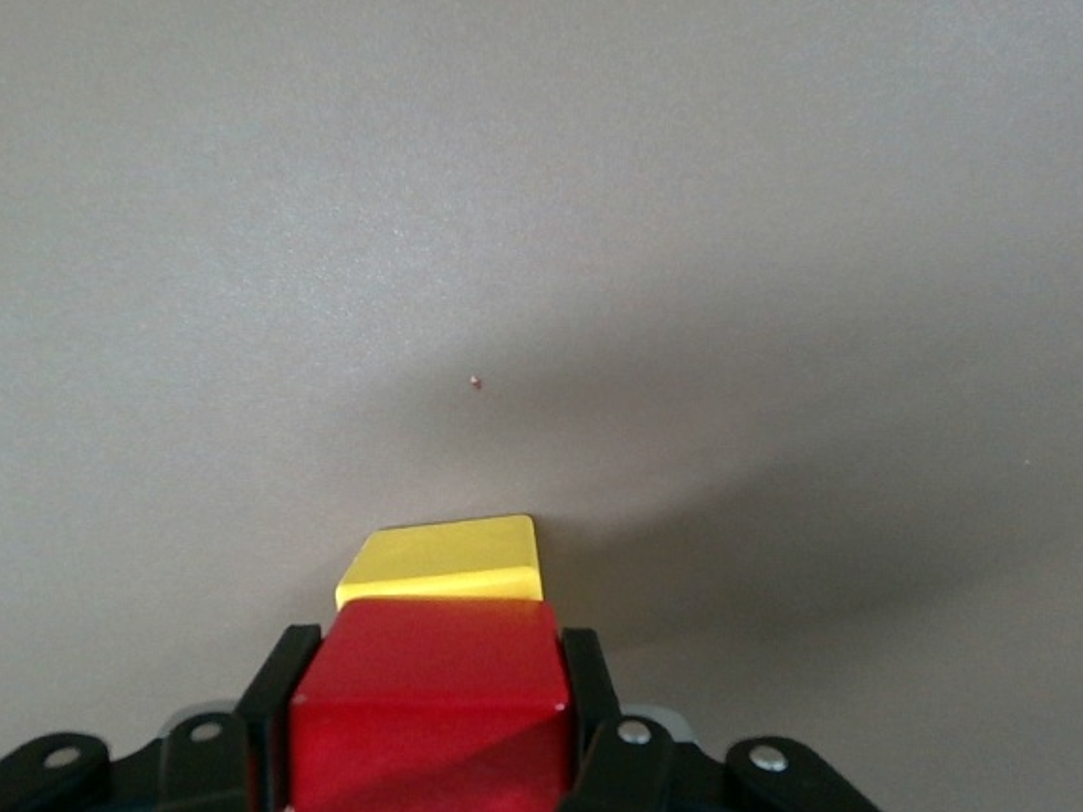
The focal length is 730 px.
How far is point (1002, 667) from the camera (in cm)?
22.2
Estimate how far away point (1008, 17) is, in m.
0.200
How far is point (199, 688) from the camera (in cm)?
22.9
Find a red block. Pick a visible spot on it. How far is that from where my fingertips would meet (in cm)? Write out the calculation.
Where the fingertips would meet: pixel (439, 666), depth ≈ 16.4 cm
Red block: pixel (431, 707), depth ≈ 11.7 cm
Forward = object depth - fingertip depth = 11.7 - 16.4 = -4.7 cm
Right of the fingertips ≈ 0.2 cm
Down from the fingertips ≈ -1.1 cm
Distance = √(forward² + right² + down²) = √((-4.7)² + 0.2² + (-1.1)²) = 4.8 cm
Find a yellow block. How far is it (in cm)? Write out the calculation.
Location: (468, 559)
Edges: (352, 565), (536, 557)
Apparent size = √((536 - 352)² + (565 - 557)²) = 184 px
True size ≈ 4.6 cm
Distance from the camera = focal length × true size / apparent size = 730 × 4.6 / 184 = 18.2 cm
